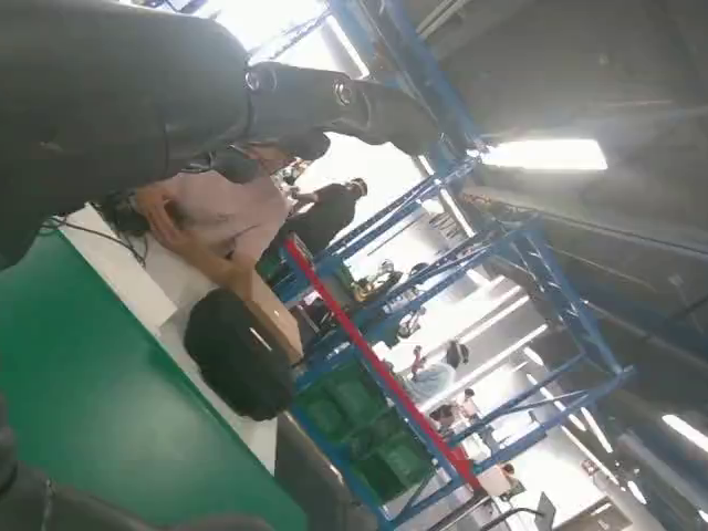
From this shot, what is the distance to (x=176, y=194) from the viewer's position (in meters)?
1.092

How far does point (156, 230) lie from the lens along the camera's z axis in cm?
102.8

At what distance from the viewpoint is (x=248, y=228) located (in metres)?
1.172

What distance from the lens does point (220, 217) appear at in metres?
1.129

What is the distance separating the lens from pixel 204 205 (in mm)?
1109

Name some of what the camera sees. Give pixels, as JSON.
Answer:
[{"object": "black case", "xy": [239, 354]}]
